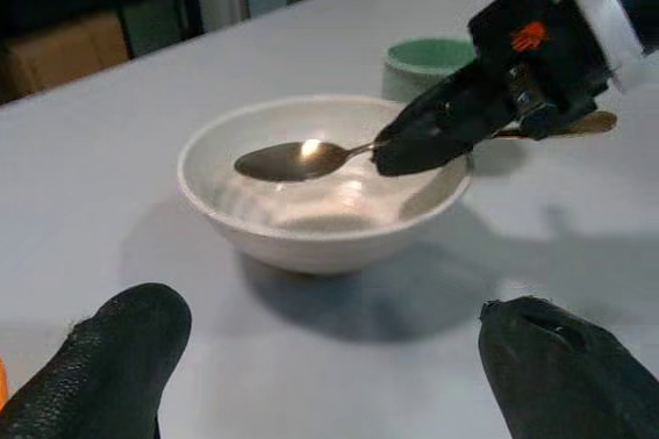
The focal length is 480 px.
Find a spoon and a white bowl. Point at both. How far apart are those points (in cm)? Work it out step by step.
Spoon: at (293, 162), depth: about 31.5 cm
White bowl: at (339, 222), depth: about 31.6 cm
Difference in the image plane: about 5.0 cm
Depth difference = 31.6 - 31.5 = 0.1 cm
Straight-line distance = sqrt(difference in the image plane^2 + depth difference^2) = sqrt(5.0^2 + 0.1^2) = 5.0 cm
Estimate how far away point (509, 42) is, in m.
0.19
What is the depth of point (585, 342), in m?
0.07
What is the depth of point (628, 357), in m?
0.07
